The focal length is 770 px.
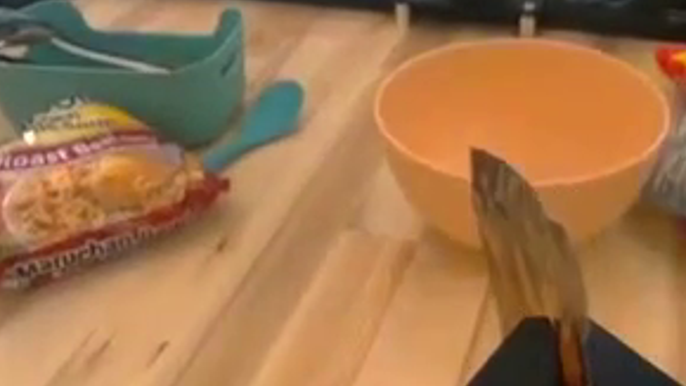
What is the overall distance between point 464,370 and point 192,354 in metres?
0.12

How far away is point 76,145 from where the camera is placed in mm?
430

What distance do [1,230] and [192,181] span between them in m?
0.09

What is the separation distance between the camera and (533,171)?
44.5 centimetres

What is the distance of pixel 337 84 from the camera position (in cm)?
57.5

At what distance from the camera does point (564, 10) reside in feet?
2.02

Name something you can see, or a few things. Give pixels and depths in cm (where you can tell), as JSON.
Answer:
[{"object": "orange round bowl", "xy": [521, 133], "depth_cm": 44.6}, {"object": "packet", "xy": [531, 259]}]

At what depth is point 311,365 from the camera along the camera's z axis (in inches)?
13.92

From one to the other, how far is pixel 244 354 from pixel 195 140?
18.6 centimetres

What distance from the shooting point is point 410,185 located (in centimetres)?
36.9

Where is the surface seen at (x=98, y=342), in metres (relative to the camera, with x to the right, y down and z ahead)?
(-0.111, 0.070, 0.381)

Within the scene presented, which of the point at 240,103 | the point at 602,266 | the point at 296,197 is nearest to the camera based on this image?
the point at 602,266

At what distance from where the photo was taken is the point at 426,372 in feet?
1.12

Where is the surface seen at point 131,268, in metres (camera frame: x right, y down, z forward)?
(-0.107, 0.040, 0.423)

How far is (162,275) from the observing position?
0.42m

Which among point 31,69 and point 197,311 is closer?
point 197,311

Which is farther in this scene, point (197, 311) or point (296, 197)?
point (296, 197)

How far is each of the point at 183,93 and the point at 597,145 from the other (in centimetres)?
24.9
